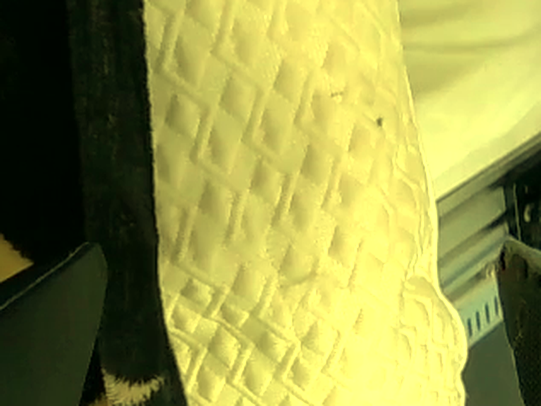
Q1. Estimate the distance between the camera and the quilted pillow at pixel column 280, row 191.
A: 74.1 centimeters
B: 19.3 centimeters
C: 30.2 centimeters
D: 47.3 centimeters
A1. B

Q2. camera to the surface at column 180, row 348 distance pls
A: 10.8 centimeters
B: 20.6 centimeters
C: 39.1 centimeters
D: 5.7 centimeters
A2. B

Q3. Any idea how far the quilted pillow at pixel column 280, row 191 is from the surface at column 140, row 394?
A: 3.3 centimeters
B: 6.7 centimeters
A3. B

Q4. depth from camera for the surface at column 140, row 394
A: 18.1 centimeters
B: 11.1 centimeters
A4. A

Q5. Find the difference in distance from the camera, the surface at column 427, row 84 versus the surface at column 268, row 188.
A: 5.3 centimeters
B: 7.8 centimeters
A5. B

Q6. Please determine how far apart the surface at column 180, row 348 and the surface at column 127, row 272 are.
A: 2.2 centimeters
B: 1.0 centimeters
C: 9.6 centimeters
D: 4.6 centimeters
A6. D

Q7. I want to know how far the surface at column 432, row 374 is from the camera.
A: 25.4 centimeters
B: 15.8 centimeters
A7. A

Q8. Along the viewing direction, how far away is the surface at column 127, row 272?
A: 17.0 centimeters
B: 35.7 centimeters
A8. A

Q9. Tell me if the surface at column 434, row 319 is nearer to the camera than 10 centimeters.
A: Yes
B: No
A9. B

